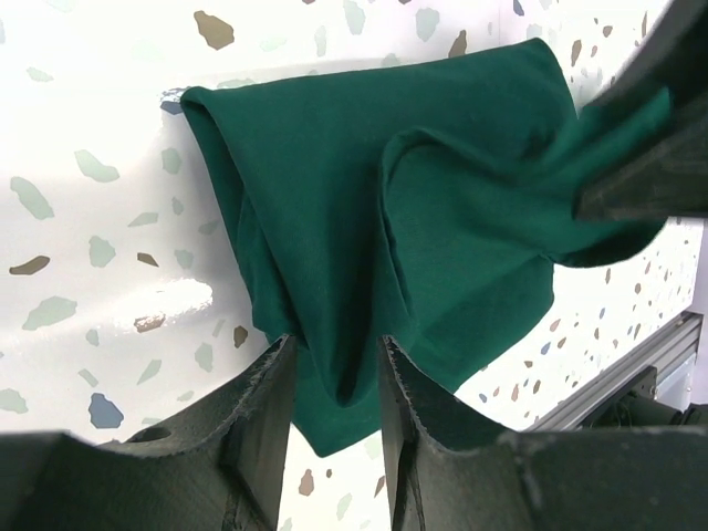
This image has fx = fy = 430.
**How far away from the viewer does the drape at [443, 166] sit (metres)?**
0.204 m

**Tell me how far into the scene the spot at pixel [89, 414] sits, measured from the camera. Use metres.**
0.203 m

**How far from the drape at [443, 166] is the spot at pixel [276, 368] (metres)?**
0.134 m

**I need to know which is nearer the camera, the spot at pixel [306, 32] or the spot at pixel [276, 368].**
The spot at pixel [276, 368]

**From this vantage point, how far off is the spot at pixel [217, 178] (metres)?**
0.196 m

